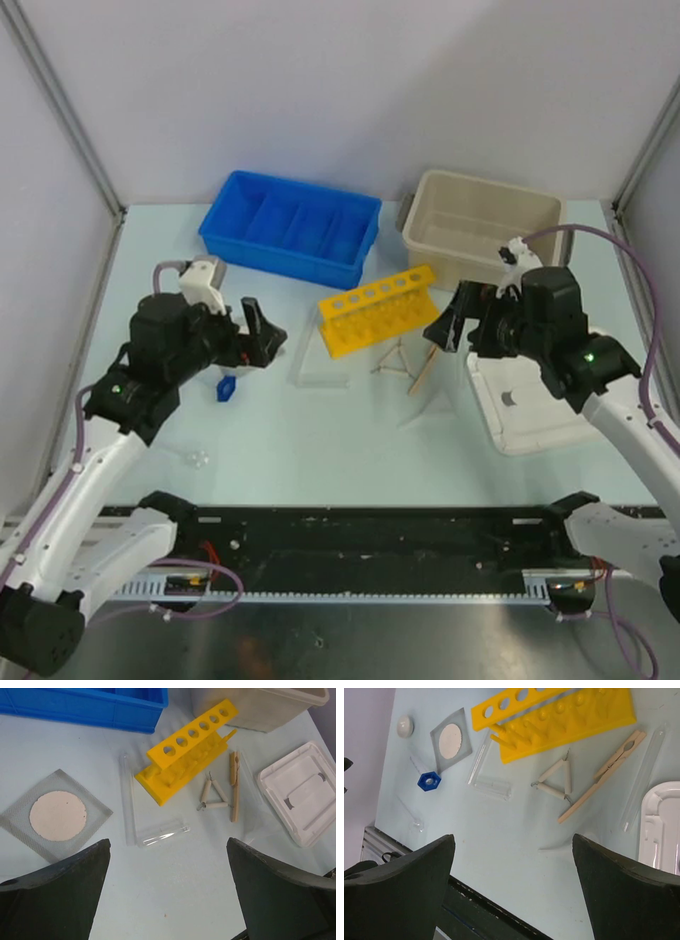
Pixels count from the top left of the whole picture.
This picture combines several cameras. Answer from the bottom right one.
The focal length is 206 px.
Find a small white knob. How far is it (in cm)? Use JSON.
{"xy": [405, 726], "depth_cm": 58.3}
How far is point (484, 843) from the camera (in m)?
0.441
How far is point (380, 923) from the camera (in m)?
0.069
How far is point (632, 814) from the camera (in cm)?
29.4
